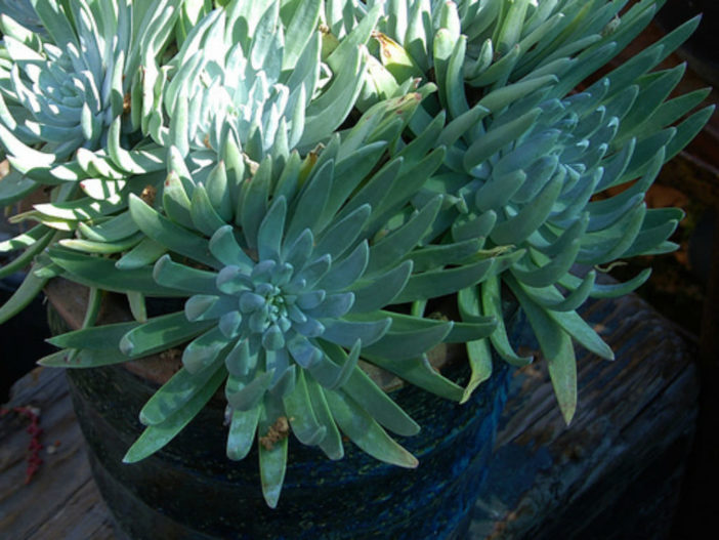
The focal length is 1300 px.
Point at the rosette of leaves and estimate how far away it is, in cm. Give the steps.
Location: (292, 298)
Endpoints: (46, 364), (517, 253)
Span in pixels = √((517 - 46)² + (364 - 253)²) = 484 px
Real span ≈ 23.8 cm
Distance from the camera = focal length × real span / span in pixels = 1300 × 23.8 / 484 = 63.9 cm
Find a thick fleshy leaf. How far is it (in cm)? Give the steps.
Location: (172, 422)
Endpoints: (124, 462), (225, 375)
Span in pixels = √((225 - 124)² + (462 - 375)²) = 133 px
Real span ≈ 6.6 cm
Distance from the camera = focal length × real span / span in pixels = 1300 × 6.6 / 133 = 64.5 cm
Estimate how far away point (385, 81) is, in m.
0.686
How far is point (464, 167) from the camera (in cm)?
68.7
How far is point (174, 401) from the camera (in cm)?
63.9
